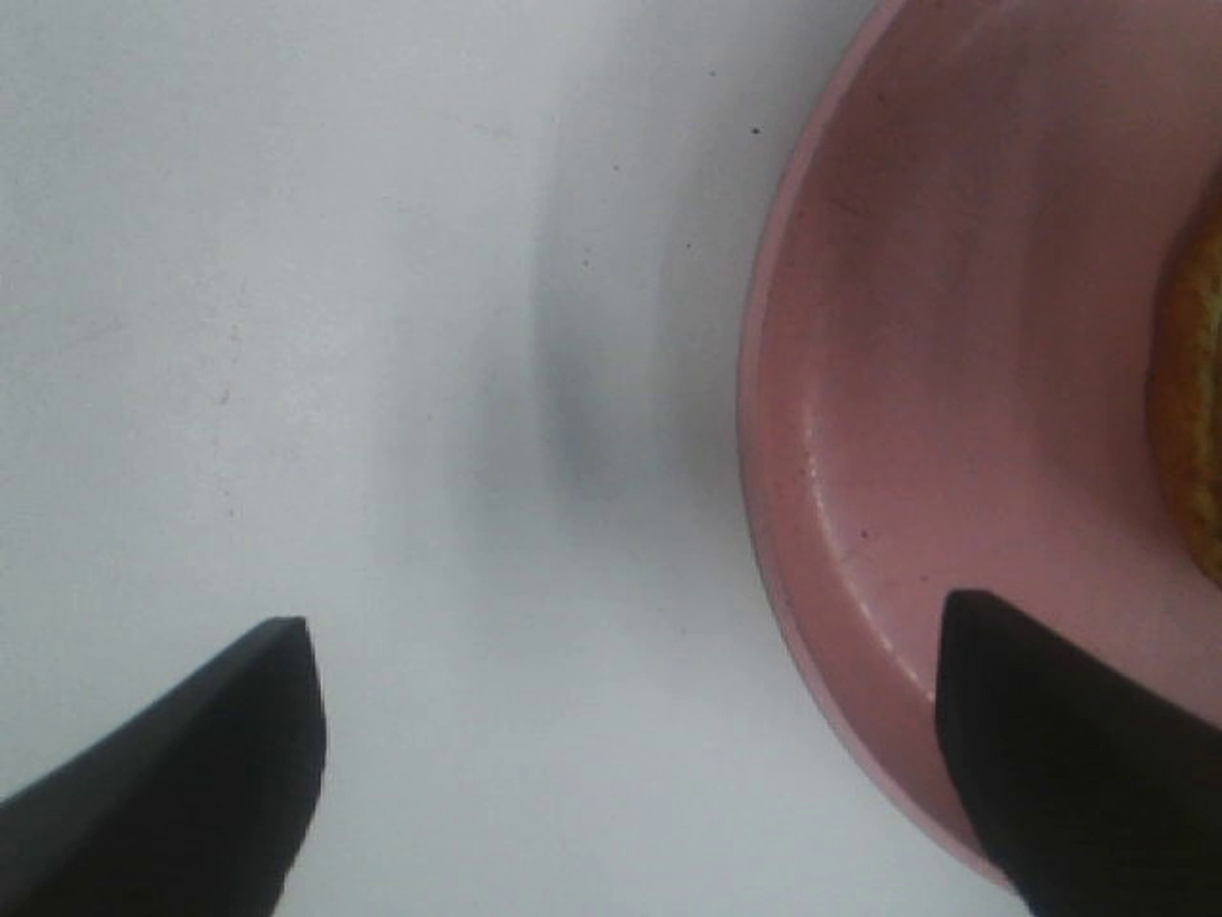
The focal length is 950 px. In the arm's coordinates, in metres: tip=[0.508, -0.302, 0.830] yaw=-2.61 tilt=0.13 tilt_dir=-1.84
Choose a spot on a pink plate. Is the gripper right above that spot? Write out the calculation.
Pink plate: pixel (898, 440)
Spot straight below the gripper: (588, 508)
Error right in the image: about 0.061 m
Error up in the image: about 0.015 m
Image right, in the arm's axes = (cos(yaw), sin(yaw)) = (cos(-2.61), sin(-2.61)) = (-0.862, -0.507)
Image up, in the arm's axes = (-sin(yaw), cos(yaw)) = (0.507, -0.862)
Move = error right * image right + error up * image up = 0.061 * (-0.862, -0.507) + 0.015 * (0.507, -0.862) = (-0.045, -0.044) m
Goal = tip + move = (0.508, -0.302) + (-0.045, -0.044) = (0.463, -0.346) m
Length of the move = sqrt((-0.045)^2 + (-0.044)^2) = 0.063 m
Lined up (within 0.02 m)? 0.063 >= 0.02, so no
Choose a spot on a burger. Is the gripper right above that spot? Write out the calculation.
Burger: pixel (1198, 392)
Spot straight below the gripper: (588, 508)
Error right in the image: about 0.104 m
Error up in the image: about 0.029 m
Image right, in the arm's axes = (cos(yaw), sin(yaw)) = (cos(-2.61), sin(-2.61)) = (-0.862, -0.507)
Image up, in the arm's axes = (-sin(yaw), cos(yaw)) = (0.507, -0.862)
Move = error right * image right + error up * image up = 0.104 * (-0.862, -0.507) + 0.029 * (0.507, -0.862) = (-0.075, -0.078) m
Goal = tip + move = (0.508, -0.302) + (-0.075, -0.078) = (0.433, -0.380) m
Length of the move = sqrt((-0.075)^2 + (-0.078)^2) = 0.108 m
Lined up (within 0.02 m)? 0.108 >= 0.02, so no
